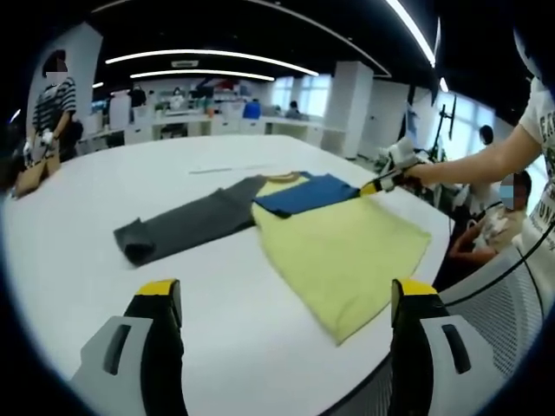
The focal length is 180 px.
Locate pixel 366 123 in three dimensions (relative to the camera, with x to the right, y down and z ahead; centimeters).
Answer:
(222.0, -222.7, 432.6)

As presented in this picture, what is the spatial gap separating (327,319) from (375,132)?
5039 mm

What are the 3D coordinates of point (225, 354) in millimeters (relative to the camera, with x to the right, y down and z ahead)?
(-57, 142, 126)

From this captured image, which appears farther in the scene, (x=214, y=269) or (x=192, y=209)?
(x=192, y=209)

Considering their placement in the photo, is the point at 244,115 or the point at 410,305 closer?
the point at 410,305

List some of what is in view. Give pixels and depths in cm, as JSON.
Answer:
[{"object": "blue sleeve", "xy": [305, 192], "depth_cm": 44.6}, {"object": "big round white table", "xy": [234, 347], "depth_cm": 13.5}]

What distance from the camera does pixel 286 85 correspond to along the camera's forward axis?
17.092 ft

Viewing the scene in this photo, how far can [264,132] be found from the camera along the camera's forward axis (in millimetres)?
2565

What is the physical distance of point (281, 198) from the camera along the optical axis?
1.314 feet

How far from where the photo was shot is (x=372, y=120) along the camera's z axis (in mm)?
4151

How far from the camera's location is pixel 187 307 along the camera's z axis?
0.528 ft

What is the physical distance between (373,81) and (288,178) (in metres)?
5.267

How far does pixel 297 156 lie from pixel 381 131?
438.3 centimetres

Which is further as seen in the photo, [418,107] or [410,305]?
[418,107]

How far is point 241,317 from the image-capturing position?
6.58 inches

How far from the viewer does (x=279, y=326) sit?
16.5 centimetres

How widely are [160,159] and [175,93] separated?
220.72 inches

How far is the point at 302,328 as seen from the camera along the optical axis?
0.165 meters
